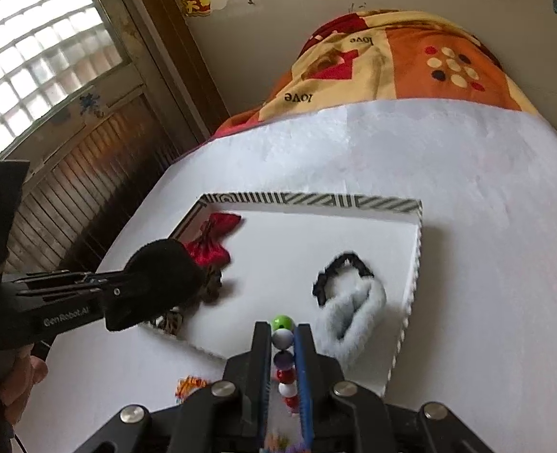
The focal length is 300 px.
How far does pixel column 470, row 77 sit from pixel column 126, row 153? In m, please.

I'd say 0.778 meters.

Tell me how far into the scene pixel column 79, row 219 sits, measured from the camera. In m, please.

0.546 meters from the camera.

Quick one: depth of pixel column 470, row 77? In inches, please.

It's about 16.1 inches away.

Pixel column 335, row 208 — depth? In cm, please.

I'd say 37.1 centimeters.

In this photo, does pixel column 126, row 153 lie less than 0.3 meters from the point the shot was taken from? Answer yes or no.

No.

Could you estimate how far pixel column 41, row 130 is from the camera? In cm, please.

That's 43.7 centimeters.

